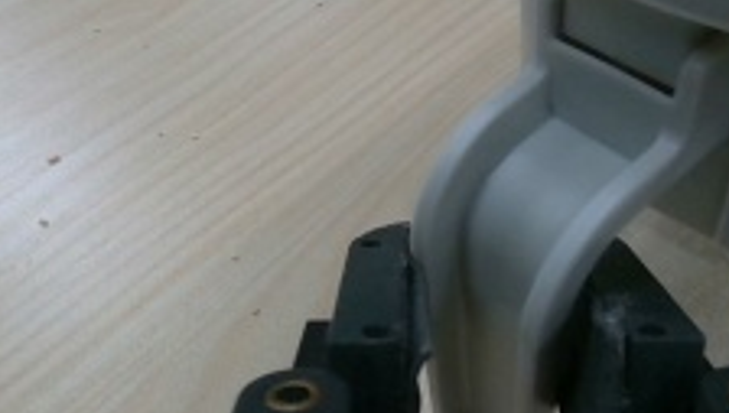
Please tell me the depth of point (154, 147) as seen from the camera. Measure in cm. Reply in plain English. The distance between the lens and point (154, 147) is 24.3 cm.
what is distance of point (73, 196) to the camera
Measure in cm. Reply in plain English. In camera coordinates, point (73, 196) has a depth of 23.5 cm.
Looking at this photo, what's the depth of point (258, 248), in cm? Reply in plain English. Point (258, 248) appears at a camera distance of 20.3 cm.
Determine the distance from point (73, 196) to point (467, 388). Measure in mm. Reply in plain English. Measured point to point, point (73, 196) and point (467, 388) are 176 mm apart.
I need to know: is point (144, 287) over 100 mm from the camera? yes
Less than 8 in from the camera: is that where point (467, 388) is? yes
